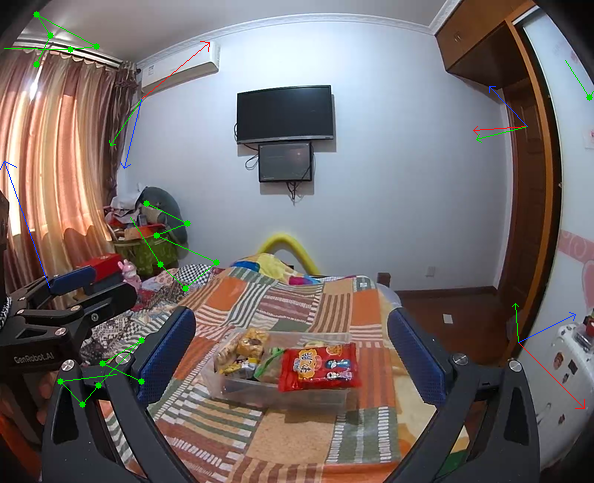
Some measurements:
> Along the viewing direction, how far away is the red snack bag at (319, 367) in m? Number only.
0.30
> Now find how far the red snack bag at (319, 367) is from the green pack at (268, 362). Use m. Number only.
0.08
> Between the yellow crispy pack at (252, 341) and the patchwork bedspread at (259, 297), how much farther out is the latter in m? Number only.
0.42
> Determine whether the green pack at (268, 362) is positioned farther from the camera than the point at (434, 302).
nope
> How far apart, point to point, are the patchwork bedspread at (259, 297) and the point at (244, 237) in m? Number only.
1.10
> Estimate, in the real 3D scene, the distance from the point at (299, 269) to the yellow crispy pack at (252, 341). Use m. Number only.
1.45
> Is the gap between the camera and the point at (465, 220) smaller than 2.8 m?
yep
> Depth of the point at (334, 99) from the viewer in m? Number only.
1.46
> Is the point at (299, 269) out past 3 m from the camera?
nope
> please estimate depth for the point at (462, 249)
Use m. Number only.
1.61
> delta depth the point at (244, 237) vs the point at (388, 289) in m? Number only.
0.98
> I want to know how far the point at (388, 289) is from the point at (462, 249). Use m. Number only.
1.32
